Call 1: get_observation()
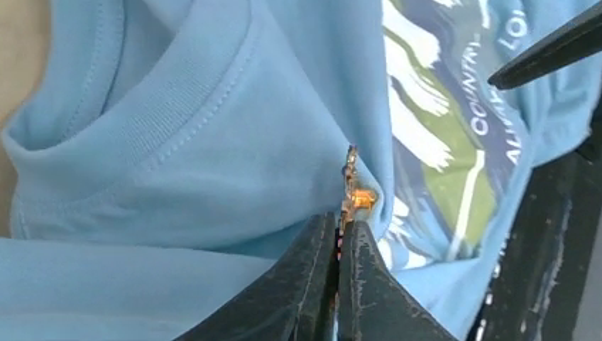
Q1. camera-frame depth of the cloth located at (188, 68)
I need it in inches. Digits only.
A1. 8

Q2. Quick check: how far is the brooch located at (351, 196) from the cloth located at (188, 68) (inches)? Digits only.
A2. 3

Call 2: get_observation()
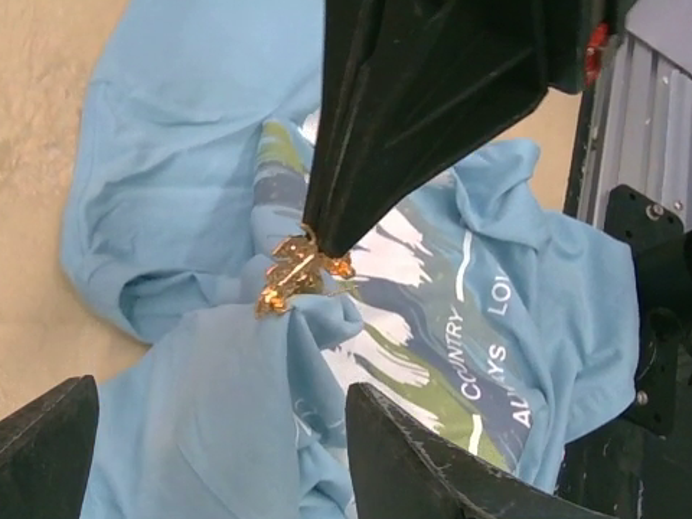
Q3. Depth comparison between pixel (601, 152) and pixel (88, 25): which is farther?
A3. pixel (601, 152)

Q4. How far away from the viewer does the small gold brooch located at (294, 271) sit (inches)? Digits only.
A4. 8

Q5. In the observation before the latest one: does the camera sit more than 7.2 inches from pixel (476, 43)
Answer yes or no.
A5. yes

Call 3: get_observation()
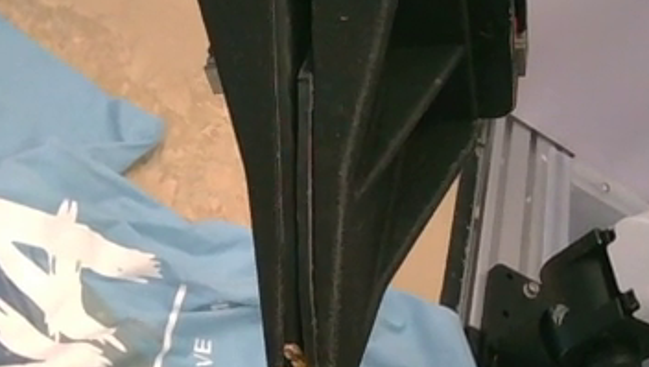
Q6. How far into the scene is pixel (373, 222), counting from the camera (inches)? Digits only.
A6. 6

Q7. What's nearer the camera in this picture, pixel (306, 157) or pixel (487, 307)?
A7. pixel (306, 157)

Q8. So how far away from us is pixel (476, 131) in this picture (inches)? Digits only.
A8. 7

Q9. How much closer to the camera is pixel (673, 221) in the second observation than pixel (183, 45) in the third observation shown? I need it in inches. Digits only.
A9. 4

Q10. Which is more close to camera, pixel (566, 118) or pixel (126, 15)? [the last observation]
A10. pixel (126, 15)

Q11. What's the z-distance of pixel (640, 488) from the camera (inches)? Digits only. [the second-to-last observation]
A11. 17

